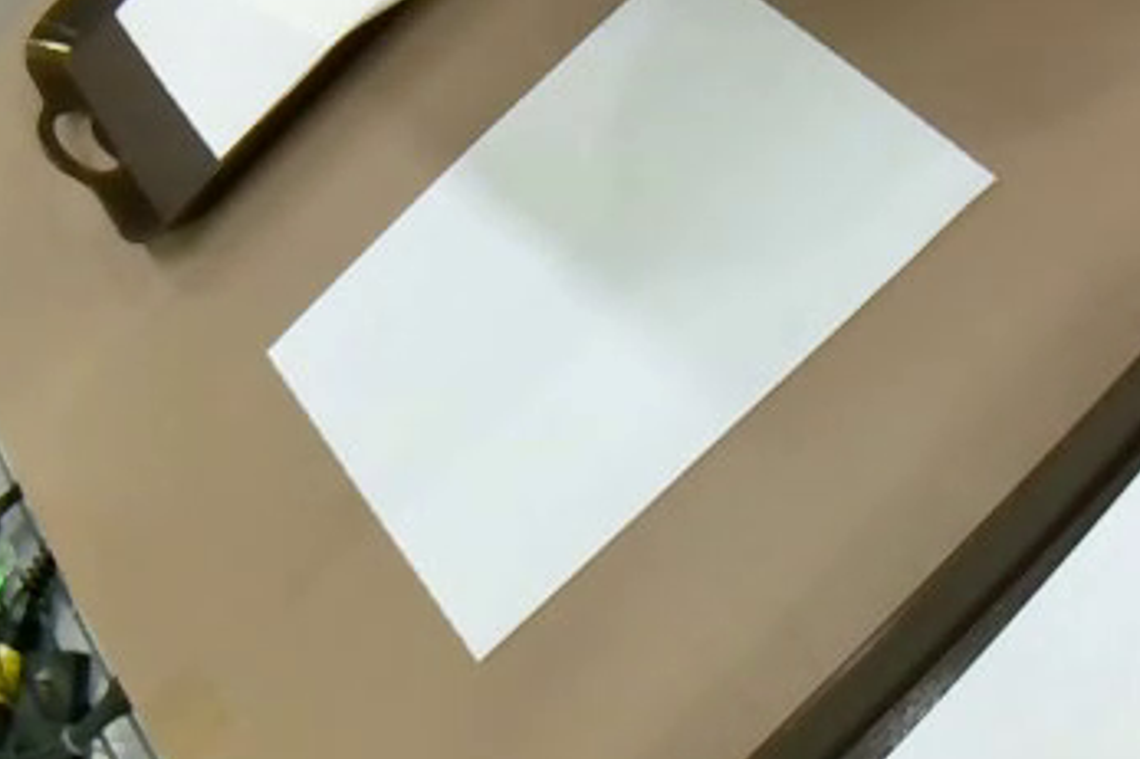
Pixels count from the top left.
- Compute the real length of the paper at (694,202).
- around 11.6 in
